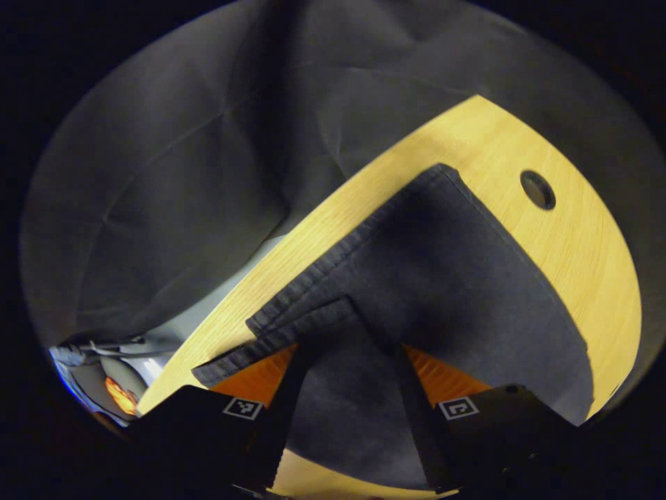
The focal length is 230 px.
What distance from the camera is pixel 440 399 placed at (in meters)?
0.067

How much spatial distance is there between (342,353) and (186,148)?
39.5 cm

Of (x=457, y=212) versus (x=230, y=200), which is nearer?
(x=457, y=212)

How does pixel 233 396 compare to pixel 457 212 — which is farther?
pixel 457 212

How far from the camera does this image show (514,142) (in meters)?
0.174

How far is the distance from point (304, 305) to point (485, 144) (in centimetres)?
25.3

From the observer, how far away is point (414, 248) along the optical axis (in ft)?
0.498

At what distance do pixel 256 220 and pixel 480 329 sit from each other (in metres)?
0.663

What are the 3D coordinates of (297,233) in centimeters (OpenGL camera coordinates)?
(-2.5, 1.3, -15.6)

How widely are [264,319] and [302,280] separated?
0.042 metres

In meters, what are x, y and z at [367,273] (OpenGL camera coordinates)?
(0.023, -0.018, -0.150)

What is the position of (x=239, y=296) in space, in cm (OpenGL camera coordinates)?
(-6.9, -3.8, -14.9)

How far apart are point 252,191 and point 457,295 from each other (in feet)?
1.744

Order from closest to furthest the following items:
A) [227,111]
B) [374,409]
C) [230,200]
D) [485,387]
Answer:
[485,387] → [374,409] → [227,111] → [230,200]

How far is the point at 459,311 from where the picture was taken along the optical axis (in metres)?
0.141

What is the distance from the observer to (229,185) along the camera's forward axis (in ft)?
1.464

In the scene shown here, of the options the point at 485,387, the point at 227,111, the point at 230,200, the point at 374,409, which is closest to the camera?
the point at 485,387

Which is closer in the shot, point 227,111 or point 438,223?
point 438,223

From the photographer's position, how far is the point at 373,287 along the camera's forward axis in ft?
0.486

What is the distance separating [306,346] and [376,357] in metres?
0.049

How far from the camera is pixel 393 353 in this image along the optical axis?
0.135 meters

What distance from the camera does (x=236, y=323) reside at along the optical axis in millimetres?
146

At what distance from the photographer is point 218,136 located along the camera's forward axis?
30.3 centimetres
